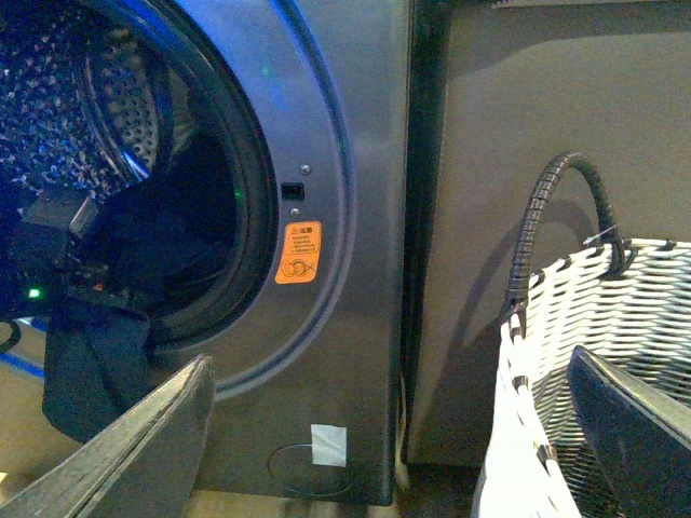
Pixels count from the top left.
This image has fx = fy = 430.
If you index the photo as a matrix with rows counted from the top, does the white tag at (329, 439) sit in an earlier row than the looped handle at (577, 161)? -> no
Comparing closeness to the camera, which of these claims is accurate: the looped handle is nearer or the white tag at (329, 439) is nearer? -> the looped handle is nearer
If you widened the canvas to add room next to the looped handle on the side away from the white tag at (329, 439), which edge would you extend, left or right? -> right
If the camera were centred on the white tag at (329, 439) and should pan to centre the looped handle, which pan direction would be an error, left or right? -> left
